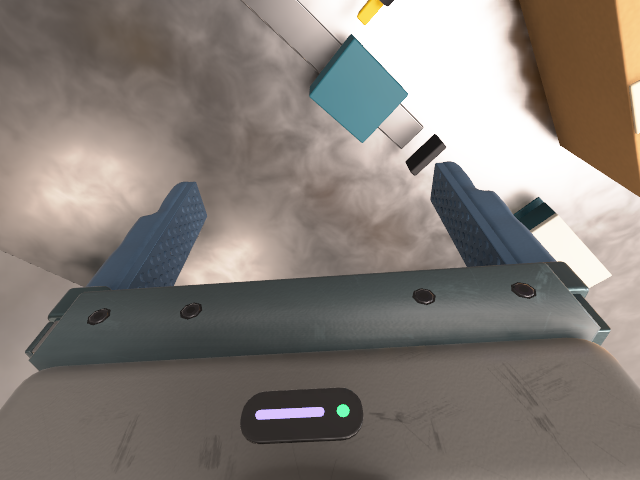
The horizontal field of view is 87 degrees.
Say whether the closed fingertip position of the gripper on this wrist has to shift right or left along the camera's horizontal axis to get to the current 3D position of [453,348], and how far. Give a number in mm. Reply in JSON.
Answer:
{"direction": "right", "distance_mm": 26}

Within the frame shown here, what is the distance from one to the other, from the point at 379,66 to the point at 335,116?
2.56 inches

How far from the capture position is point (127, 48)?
0.392 m

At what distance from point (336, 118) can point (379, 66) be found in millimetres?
66

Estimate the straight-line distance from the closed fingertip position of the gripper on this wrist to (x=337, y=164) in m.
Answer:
0.330

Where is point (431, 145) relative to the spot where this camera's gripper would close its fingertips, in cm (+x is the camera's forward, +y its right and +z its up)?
(25.0, 13.9, 9.2)

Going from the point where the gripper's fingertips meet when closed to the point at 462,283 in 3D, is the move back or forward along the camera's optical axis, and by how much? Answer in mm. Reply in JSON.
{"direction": "back", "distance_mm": 89}

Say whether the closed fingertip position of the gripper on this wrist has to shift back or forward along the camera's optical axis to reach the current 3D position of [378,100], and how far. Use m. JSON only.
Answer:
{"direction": "forward", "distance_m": 0.194}

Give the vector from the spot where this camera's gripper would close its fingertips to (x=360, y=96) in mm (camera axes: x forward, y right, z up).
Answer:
(191, 45, 127)

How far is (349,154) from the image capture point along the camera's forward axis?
0.471m

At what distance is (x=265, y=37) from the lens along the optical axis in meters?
0.386

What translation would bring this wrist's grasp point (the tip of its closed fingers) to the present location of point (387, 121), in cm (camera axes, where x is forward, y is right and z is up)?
(27.2, 8.9, 12.9)

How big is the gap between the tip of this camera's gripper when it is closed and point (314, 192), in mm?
348

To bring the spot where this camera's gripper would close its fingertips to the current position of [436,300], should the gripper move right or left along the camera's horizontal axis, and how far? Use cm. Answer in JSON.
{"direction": "right", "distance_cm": 2.6}

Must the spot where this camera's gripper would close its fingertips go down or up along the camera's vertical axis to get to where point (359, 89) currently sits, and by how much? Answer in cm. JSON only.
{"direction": "up", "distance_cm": 13.3}

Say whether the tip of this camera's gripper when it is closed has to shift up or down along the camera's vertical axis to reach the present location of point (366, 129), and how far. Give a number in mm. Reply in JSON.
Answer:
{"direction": "up", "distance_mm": 99}

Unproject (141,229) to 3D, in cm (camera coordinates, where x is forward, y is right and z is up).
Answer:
(12.6, -6.7, 0.4)

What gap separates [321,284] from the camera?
0.077m

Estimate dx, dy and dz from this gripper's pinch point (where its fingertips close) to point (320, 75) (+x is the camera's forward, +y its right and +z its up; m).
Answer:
(0.203, 0.003, 0.155)

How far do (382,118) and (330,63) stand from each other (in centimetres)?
7.9
